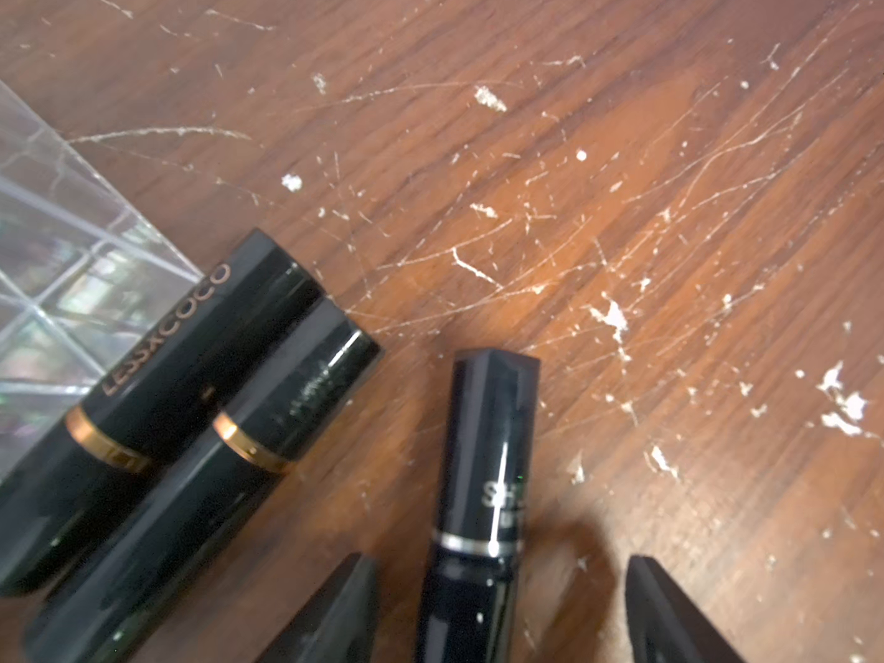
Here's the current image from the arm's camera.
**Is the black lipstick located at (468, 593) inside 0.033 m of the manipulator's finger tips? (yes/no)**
Yes.

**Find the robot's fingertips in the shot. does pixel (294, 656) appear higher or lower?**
Lower.

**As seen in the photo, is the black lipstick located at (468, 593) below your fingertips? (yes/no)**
Yes.

